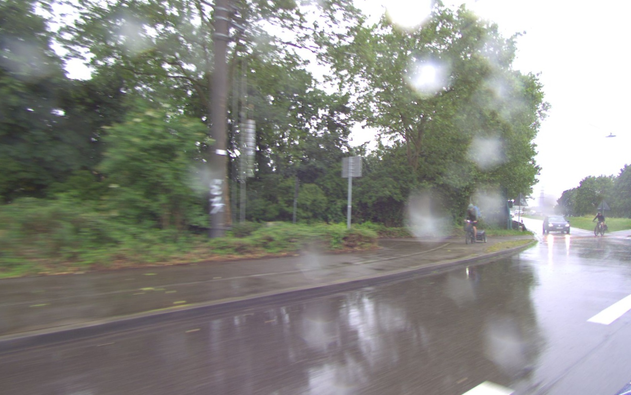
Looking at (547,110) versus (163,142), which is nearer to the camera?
(163,142)

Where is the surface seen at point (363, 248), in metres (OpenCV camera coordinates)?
(1.70, 1.74, 13.93)

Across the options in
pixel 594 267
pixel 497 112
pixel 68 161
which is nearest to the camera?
pixel 594 267

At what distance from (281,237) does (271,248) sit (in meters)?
0.53

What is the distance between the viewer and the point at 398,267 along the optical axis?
9471 millimetres

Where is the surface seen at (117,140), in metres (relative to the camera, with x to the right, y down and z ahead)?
(-4.92, -1.37, 9.67)

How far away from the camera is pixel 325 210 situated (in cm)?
2344

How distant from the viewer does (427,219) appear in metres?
25.4

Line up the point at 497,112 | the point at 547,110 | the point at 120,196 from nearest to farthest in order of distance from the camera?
1. the point at 120,196
2. the point at 497,112
3. the point at 547,110

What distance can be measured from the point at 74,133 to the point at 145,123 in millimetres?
11233

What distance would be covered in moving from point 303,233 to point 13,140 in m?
13.5

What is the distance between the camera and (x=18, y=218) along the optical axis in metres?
8.05

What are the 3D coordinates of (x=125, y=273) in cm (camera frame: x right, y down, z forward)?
(-403, 155, 818)

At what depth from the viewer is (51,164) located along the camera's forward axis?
15890mm

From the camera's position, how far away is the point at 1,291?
7.24 metres

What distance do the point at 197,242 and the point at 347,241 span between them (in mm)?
5102

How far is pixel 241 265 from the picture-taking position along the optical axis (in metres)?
9.09

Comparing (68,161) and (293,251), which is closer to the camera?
(293,251)

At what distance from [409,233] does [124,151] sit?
16773 millimetres

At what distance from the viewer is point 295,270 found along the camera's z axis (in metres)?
8.65

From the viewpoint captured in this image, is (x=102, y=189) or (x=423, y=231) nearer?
(x=102, y=189)

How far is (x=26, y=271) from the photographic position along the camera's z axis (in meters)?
7.28

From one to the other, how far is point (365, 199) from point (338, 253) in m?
10.7
